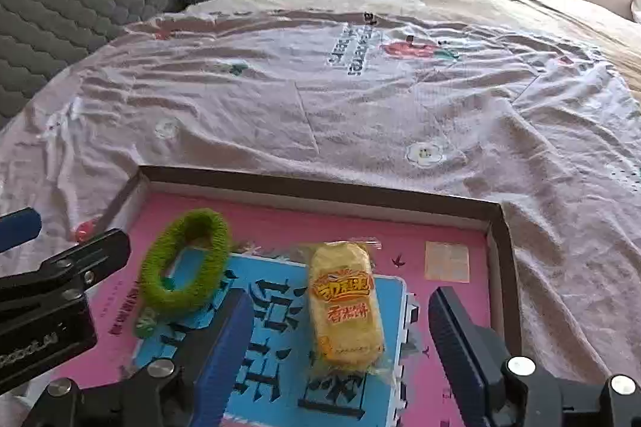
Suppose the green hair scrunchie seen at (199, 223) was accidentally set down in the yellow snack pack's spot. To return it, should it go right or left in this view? Left.
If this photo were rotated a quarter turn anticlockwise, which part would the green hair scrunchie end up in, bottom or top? Bottom.
